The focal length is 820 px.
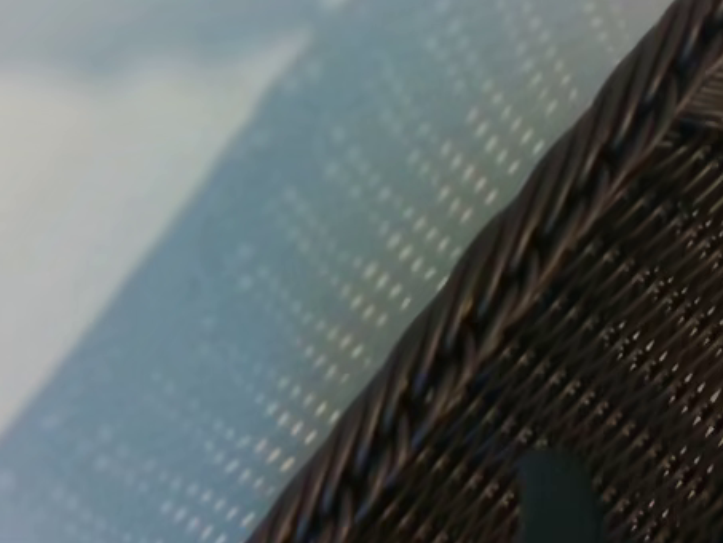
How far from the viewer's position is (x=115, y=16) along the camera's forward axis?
0.209 m

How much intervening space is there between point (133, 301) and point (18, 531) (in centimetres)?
7.0

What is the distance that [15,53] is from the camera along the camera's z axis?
208mm

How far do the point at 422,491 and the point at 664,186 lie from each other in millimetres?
112

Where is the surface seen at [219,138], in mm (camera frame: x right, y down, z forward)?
(-37, -35, 219)

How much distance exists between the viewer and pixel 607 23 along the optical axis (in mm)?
226

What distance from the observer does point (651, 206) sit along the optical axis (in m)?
0.233

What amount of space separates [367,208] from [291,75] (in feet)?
0.135

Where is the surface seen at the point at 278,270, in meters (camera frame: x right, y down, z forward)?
(-0.023, 0.000, 0.229)

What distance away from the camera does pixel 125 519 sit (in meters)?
0.237

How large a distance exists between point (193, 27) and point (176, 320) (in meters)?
0.078

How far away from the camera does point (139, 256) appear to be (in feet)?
0.733

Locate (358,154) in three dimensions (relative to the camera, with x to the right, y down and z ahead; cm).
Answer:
(-0.1, -3.2, 22.4)

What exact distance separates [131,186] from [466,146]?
0.297 ft

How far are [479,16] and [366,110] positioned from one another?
0.132 feet

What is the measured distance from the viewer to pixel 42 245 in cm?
21.9

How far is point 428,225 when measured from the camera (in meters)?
0.231

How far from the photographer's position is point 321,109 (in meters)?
0.221
